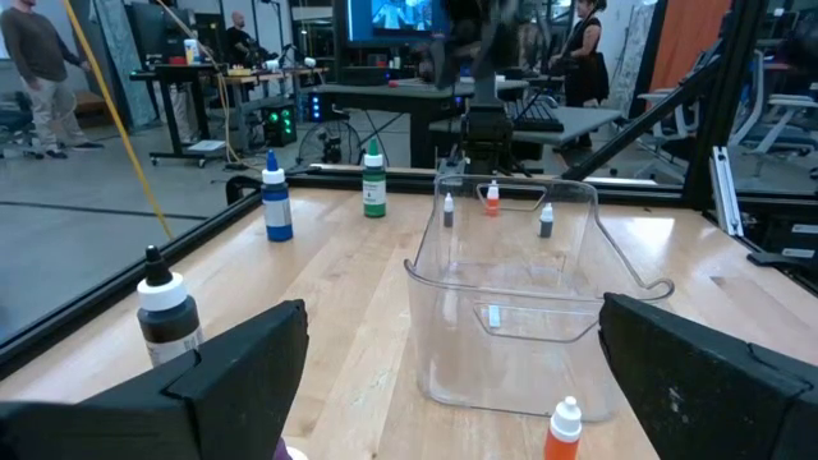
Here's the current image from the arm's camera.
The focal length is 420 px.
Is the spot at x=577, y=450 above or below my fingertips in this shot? below
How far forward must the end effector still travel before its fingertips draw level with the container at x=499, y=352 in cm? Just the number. 13.9
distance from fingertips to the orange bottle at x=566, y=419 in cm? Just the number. 17.0
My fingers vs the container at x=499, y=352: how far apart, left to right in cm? 4.8 right
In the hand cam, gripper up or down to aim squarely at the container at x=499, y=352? down
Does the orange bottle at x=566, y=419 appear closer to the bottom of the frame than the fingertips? yes
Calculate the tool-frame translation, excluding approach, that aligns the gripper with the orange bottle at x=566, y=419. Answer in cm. 7.7 right; 12.4 down
